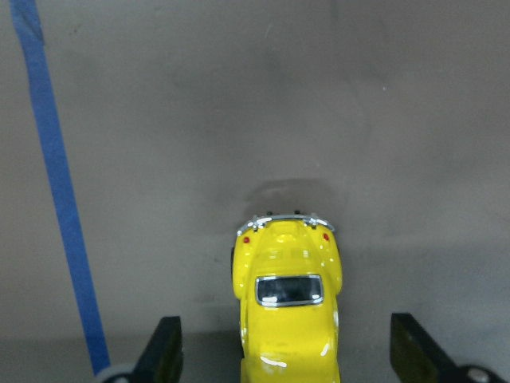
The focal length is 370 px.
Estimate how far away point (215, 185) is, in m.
0.165
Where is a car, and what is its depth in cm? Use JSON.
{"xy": [289, 307], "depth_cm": 13.9}
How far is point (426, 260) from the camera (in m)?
0.174
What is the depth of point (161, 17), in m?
0.144
